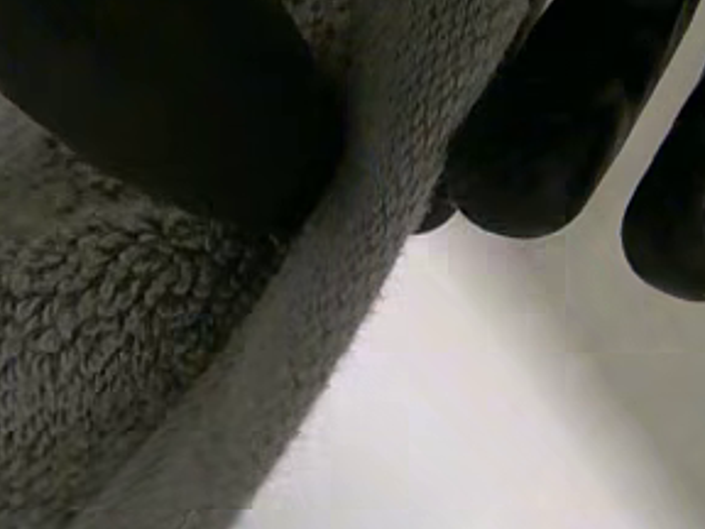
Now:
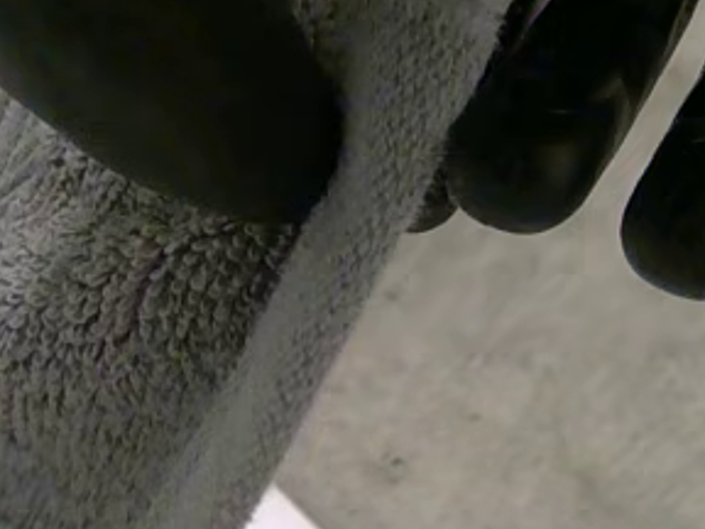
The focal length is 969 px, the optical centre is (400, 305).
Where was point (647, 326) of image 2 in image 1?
out of view
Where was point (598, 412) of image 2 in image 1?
out of view
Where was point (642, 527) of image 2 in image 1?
out of view
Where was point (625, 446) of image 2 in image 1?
out of view
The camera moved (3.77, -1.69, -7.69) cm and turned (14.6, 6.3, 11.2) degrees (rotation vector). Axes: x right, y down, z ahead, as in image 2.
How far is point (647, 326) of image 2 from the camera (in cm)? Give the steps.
Match in image 1: out of view, so can't triangulate
Depth by eye ≈ 63.0 cm
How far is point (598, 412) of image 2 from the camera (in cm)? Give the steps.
Match in image 1: out of view, so can't triangulate
Depth by eye ≈ 64.0 cm
